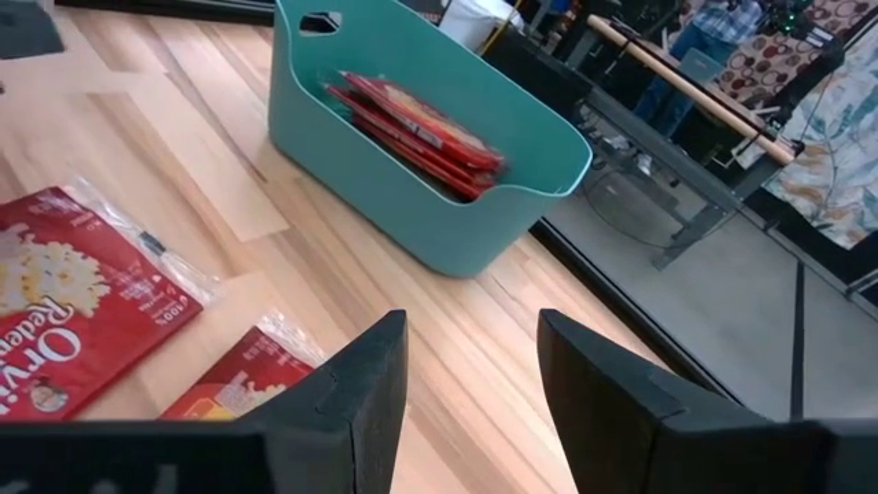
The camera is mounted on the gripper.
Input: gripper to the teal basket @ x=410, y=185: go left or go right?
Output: left
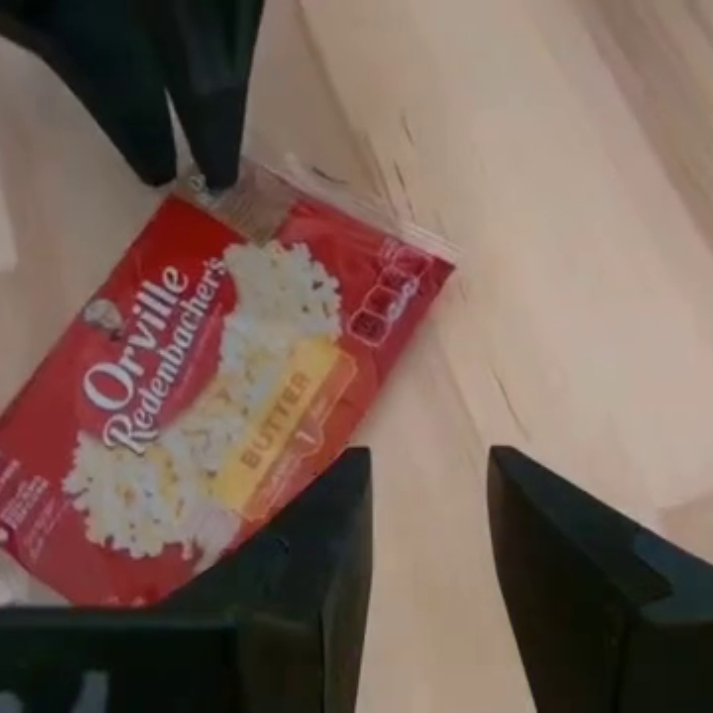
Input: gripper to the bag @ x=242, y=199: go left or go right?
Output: left
